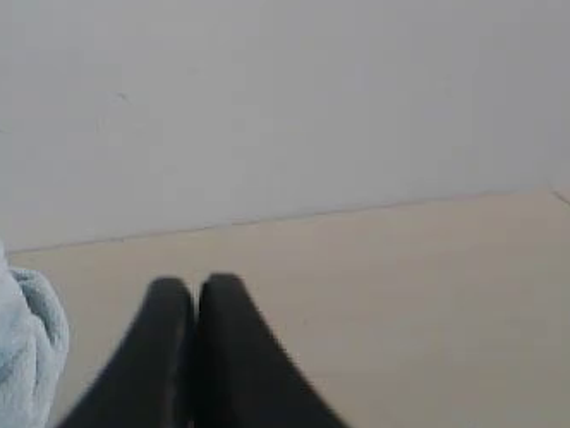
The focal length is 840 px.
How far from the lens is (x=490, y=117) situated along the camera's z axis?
0.71 metres

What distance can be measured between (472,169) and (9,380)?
1.362 feet

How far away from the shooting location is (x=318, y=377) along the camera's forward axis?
51.0 centimetres

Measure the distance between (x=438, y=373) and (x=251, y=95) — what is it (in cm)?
25.7

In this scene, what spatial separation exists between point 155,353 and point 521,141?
26.38 inches

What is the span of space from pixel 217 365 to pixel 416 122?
62.1 centimetres

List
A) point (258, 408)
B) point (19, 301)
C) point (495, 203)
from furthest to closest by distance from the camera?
1. point (495, 203)
2. point (19, 301)
3. point (258, 408)

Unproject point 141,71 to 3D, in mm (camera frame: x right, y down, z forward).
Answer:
(-108, -107, 626)

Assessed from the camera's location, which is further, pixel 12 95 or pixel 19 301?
pixel 12 95

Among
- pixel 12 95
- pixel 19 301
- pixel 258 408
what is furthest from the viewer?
pixel 12 95

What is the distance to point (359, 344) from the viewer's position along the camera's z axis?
53.9 cm

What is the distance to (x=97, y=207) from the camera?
67.5 centimetres

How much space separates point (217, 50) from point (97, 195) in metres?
0.15

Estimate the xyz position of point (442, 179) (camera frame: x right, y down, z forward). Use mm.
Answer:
(131, -30, 728)

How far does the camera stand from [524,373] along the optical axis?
512 millimetres

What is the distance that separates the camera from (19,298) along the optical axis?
0.49 m

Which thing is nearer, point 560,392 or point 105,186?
point 560,392

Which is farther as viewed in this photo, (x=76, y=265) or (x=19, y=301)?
(x=76, y=265)

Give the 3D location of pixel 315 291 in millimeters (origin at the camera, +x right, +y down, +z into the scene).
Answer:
(20, 53, 600)

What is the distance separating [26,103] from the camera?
620 millimetres

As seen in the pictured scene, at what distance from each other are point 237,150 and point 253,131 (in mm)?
20

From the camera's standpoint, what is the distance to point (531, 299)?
585mm

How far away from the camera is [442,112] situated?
0.70m
